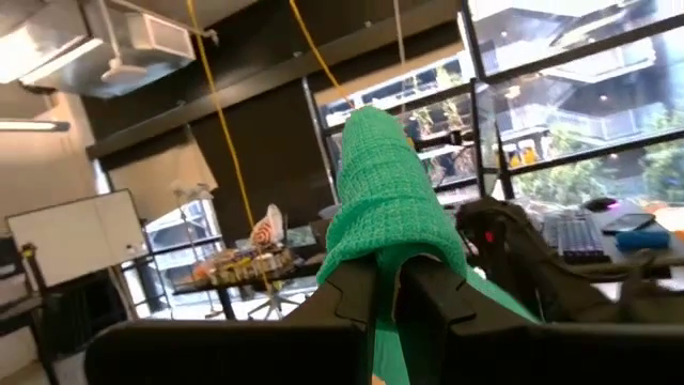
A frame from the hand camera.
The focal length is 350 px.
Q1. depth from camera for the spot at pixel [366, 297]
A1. 0.07m

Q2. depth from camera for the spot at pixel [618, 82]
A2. 2.95m

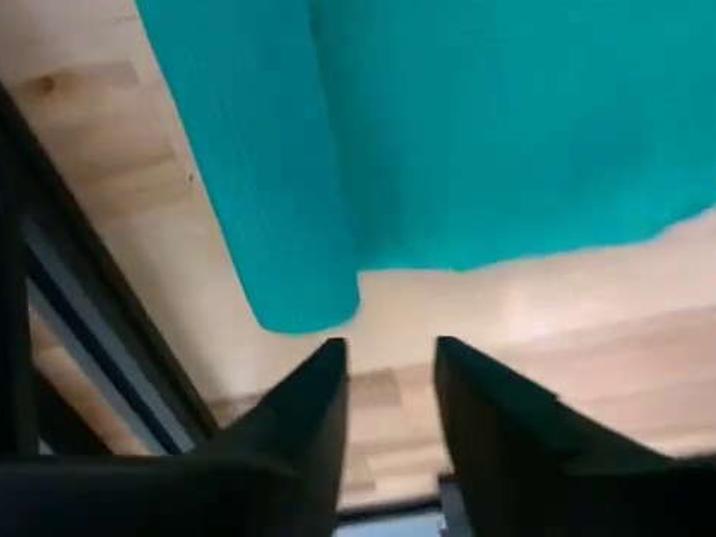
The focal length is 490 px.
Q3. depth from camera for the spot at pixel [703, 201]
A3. 0.15m

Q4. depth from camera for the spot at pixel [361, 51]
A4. 0.12m

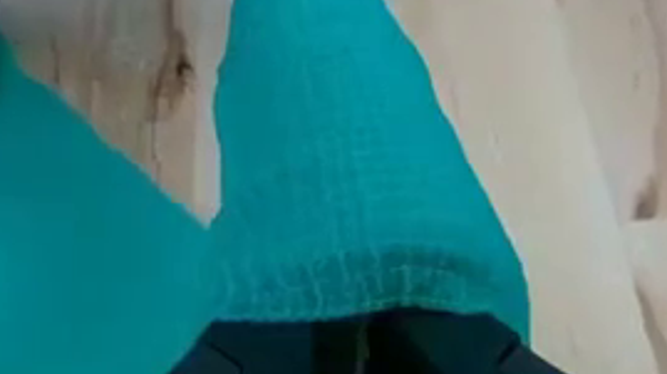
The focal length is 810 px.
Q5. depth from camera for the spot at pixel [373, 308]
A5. 0.08m

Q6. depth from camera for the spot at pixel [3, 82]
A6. 0.28m

